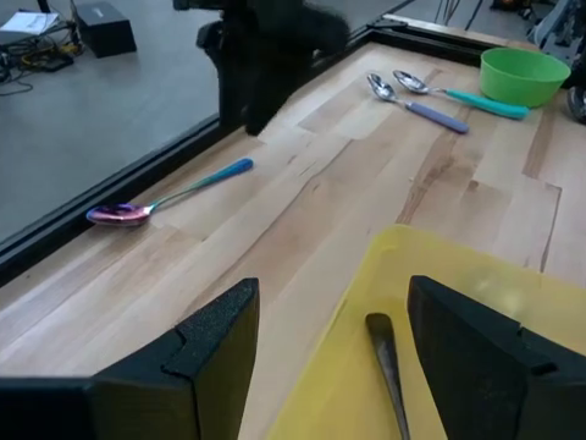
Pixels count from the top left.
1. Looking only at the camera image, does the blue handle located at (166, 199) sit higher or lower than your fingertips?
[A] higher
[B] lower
[A]
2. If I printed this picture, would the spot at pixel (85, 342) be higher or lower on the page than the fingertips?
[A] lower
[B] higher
[A]
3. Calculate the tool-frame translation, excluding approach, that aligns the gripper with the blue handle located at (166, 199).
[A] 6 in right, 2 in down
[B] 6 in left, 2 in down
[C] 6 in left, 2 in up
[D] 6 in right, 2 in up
[B]
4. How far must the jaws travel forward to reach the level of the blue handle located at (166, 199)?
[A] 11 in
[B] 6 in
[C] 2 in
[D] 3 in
[A]
